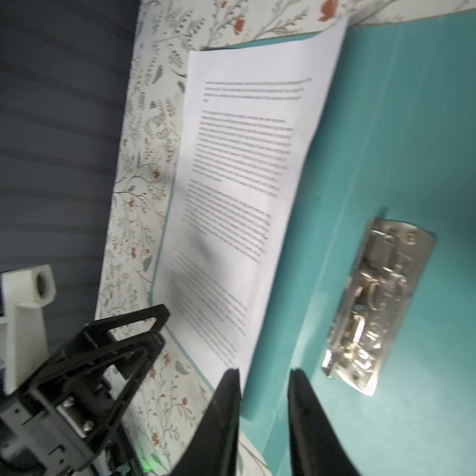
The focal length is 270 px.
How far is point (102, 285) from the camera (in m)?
0.507
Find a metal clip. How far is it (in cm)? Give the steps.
Pixel: (395, 246)
Opposite edges: (342, 379), (406, 223)
Size in the image = √((406 - 342)² + (379 - 223)²) = 169 px
Real size ≈ 10.1 cm
Depth = focal length × real size / size in the image = 270 × 10.1 / 169 = 16.1 cm
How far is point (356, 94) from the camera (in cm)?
17.5
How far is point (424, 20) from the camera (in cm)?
15.0
